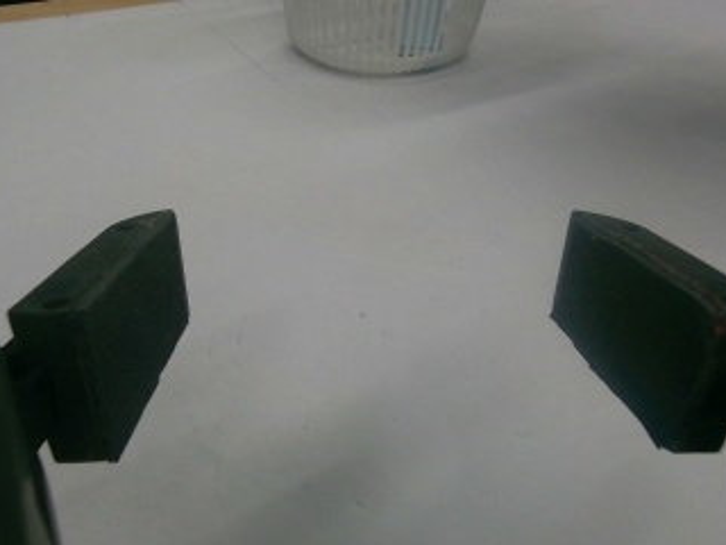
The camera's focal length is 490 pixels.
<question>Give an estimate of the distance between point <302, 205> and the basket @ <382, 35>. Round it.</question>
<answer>Roughly 0.13 m</answer>
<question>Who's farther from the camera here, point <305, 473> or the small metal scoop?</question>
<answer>This image doesn't seem to have a small metal scoop in it.</answer>
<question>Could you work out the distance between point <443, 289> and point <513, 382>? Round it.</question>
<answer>Roughly 0.04 m</answer>
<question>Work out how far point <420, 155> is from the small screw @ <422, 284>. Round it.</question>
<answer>I can't tell, because I don't see any small screw.</answer>
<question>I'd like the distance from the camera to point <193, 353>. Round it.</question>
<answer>Roughly 0.15 m</answer>
